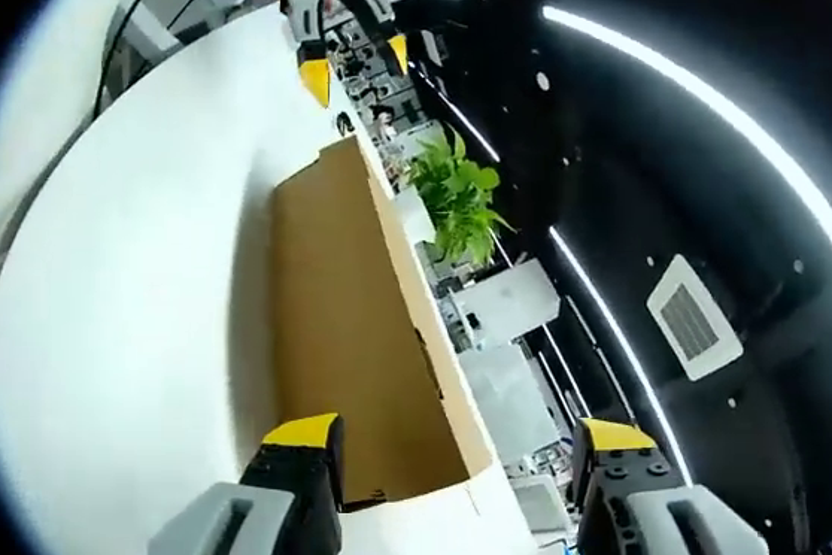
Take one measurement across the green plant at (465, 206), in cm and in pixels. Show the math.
Physical size ≈ 35.8 cm
Endpoints: (439, 141), (487, 259)
Size in the image = √((487 - 439)² + (259 - 141)²) = 127 px
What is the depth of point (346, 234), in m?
0.214
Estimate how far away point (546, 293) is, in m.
5.046
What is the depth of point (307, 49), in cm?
20.4
